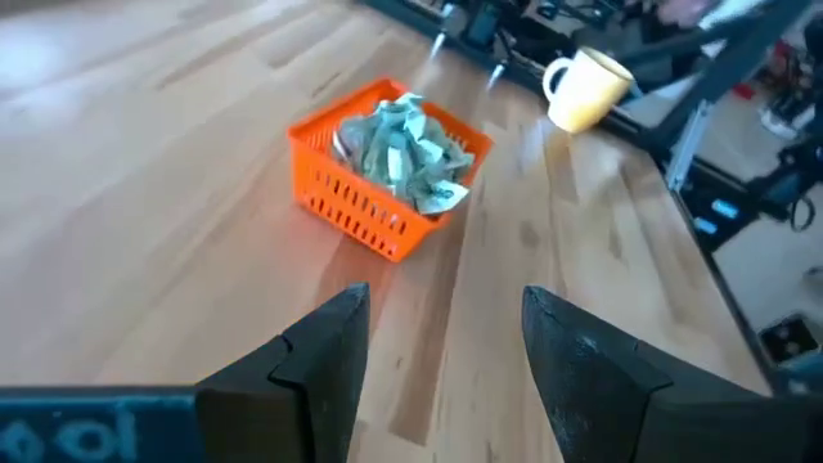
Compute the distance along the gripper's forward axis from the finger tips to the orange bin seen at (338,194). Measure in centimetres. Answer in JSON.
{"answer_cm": 16.7}
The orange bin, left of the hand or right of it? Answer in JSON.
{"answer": "left"}
